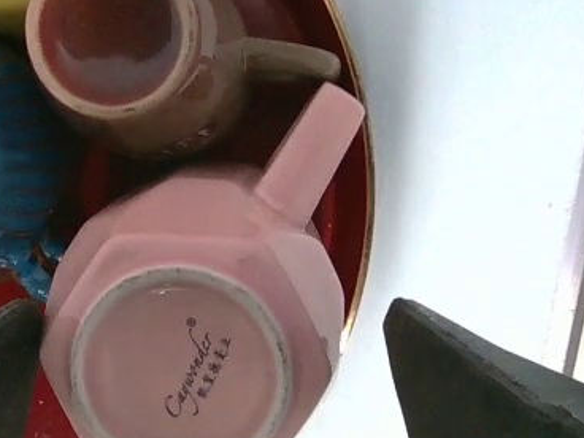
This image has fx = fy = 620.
I need to know which is nearer the camera, the surface at x=580, y=16 or the upside-down pink mug at x=180, y=375.
Answer: The upside-down pink mug at x=180, y=375.
Depth reading at the surface at x=421, y=254? Roughly is fine.
Answer: Approx. 244 mm.
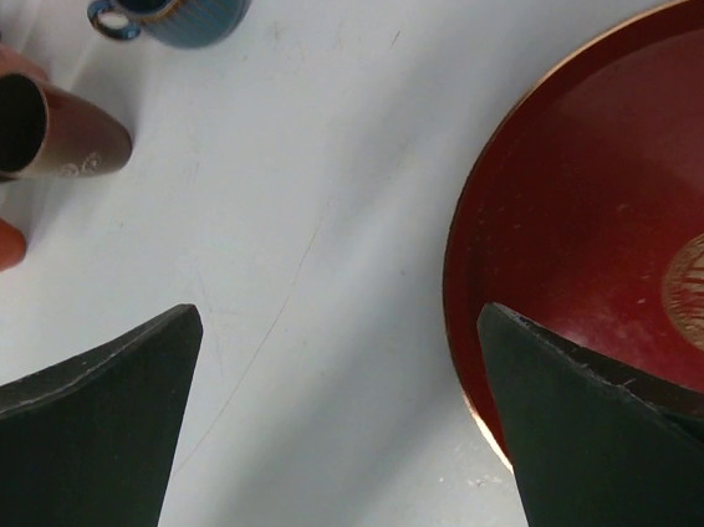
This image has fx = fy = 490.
I need to know which is nearer the camera, the dark red plate at x=586, y=182 or the surface at x=199, y=424.
Answer: The dark red plate at x=586, y=182.
Depth reading at the surface at x=586, y=153? Roughly is fine.
Answer: Approx. 275 mm.
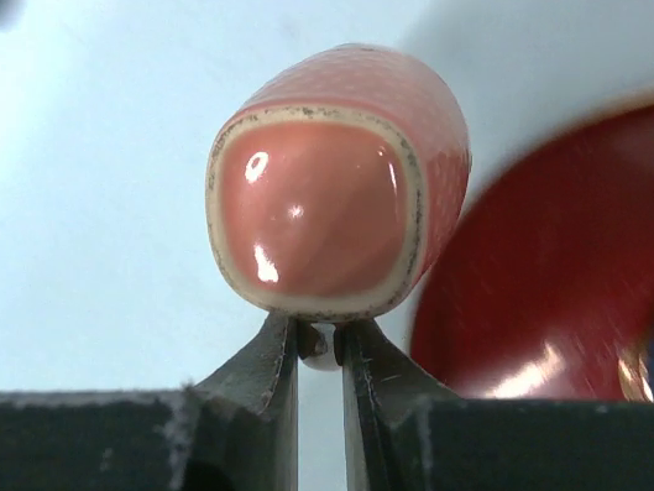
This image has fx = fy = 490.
I need to know which is nearer the camera, the surface at x=585, y=90 or the surface at x=313, y=157.
Answer: The surface at x=313, y=157.
Depth reading at the pink mug at x=341, y=176? Roughly is fine.
Answer: Approx. 82 mm.
